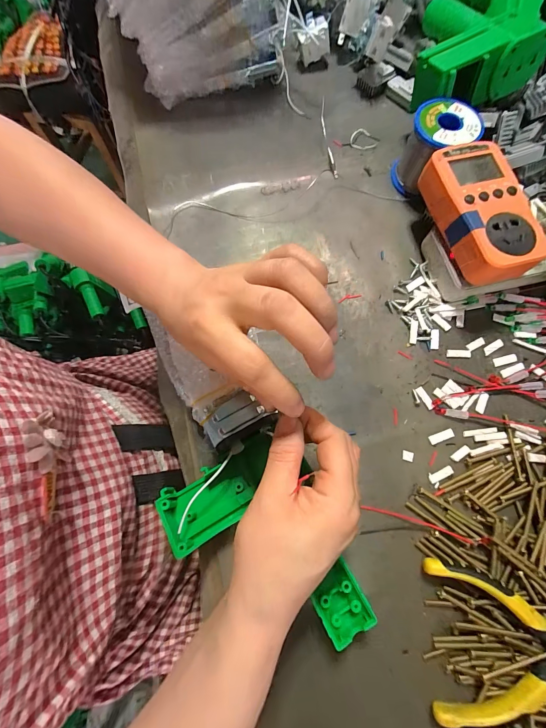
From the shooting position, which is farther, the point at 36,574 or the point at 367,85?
the point at 367,85

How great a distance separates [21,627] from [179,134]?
0.46 m

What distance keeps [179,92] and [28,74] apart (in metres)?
0.80

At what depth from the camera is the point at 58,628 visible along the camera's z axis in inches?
6.74

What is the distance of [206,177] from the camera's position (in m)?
0.35

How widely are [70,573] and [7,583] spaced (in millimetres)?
71

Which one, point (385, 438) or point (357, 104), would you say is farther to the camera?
point (357, 104)

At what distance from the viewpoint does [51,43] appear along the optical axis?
797 mm

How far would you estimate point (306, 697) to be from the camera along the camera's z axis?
0.22 m

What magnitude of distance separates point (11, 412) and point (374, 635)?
295 mm

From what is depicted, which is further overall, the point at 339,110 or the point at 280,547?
the point at 339,110

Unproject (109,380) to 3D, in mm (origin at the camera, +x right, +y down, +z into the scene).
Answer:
(-201, 21, 376)

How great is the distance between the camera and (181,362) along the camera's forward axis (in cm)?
26.6

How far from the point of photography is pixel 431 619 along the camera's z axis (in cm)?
23.6

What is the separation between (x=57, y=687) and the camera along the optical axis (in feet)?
0.55

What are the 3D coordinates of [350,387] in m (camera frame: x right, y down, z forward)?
(0.072, 0.023, 0.284)

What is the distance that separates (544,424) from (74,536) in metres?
0.40

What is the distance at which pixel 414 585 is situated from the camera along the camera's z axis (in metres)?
0.24

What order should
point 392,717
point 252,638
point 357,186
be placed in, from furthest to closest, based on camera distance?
point 357,186
point 392,717
point 252,638

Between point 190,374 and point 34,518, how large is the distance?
135mm

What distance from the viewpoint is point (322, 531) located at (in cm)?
15.6

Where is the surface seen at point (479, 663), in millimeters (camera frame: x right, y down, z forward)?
(153, 222, 224)

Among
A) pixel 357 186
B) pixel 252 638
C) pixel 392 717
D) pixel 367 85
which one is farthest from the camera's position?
pixel 367 85
